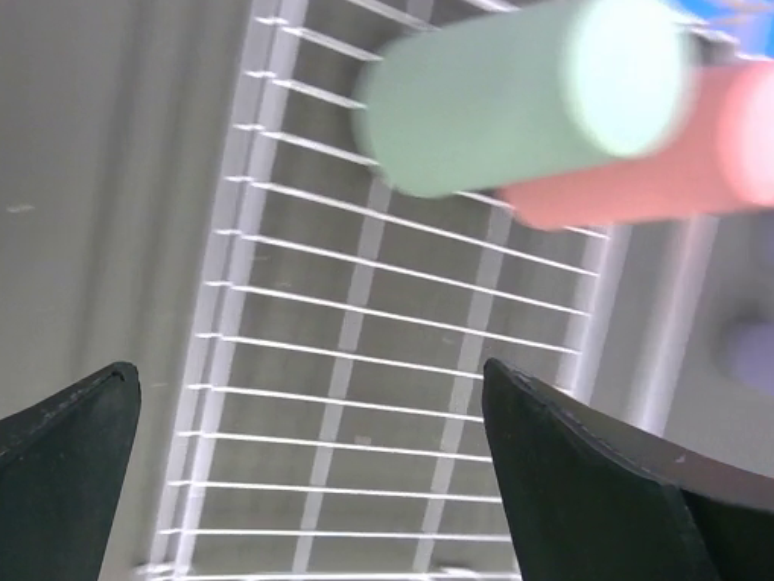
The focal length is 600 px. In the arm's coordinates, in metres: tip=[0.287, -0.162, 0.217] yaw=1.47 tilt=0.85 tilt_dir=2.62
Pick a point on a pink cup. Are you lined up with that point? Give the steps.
Pink cup: at (720, 168)
Where the gripper would land, going straight down: (164, 296)
Error right in the image ≈ 0.196 m
Error up in the image ≈ 0.061 m
Image right, in the arm's axes = (cos(yaw), sin(yaw)) = (cos(1.47), sin(1.47)) = (0.101, 0.995)
Image up, in the arm's axes = (-sin(yaw), cos(yaw)) = (-0.995, 0.101)
Move = error right · image right + error up · image up = 0.196 · (0.101, 0.995) + 0.061 · (-0.995, 0.101) = (-0.041, 0.201) m
Goal = tip + move = (0.287, -0.162) + (-0.041, 0.201) = (0.246, 0.039) m
Distance to move = √((-0.041)² + 0.201²) = 0.205 m
Lined up (within 0.02 m)? 0.205 ≥ 0.02, so no
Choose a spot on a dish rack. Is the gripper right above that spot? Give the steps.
Dish rack: at (332, 507)
Where the gripper would land, going straight down: (164, 296)
Error right in the image ≈ 0.105 m
Error up in the image ≈ -0.146 m
Image right, in the arm's axes = (cos(yaw), sin(yaw)) = (cos(1.47), sin(1.47)) = (0.101, 0.995)
Image up, in the arm's axes = (-sin(yaw), cos(yaw)) = (-0.995, 0.101)
Move = error right · image right + error up · image up = 0.105 · (0.101, 0.995) + (-0.146) · (-0.995, 0.101) = (0.156, 0.090) m
Goal = tip + move = (0.287, -0.162) + (0.156, 0.090) = (0.443, -0.072) m
Distance to move = √(0.156² + 0.090²) = 0.180 m
Lined up (within 0.02 m)? 0.180 ≥ 0.02, so no
